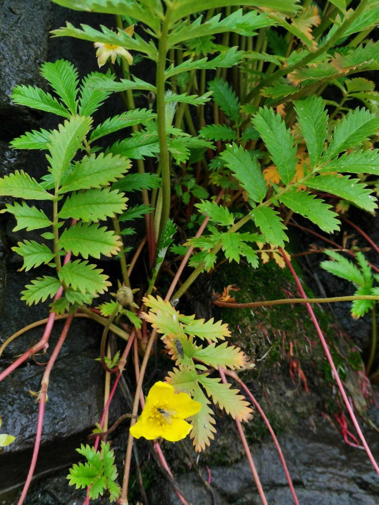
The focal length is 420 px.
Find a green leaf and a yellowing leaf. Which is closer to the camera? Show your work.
Green leaf: at (110, 34), depth: about 11.6 cm
Yellowing leaf: at (202, 422), depth: about 14.6 cm
Depths: 11.6 < 14.6
Closer: green leaf
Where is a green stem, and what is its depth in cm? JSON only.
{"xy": [162, 121], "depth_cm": 13.8}
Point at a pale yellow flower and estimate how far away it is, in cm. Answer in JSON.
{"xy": [113, 50], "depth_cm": 16.7}
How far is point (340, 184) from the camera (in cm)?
15.8
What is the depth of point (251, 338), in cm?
21.7
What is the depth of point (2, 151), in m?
0.19
